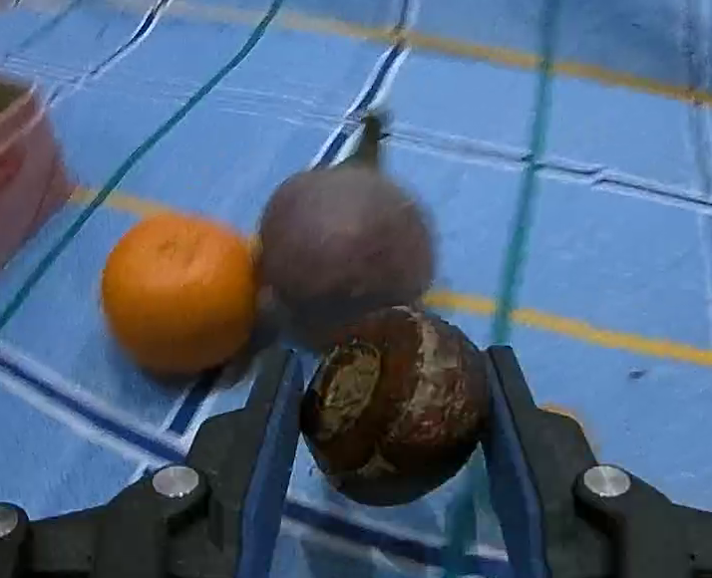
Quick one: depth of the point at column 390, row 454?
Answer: 10.0 cm.
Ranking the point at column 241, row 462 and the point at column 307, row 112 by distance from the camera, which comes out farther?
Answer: The point at column 307, row 112.
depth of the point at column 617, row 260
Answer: 19.6 cm.
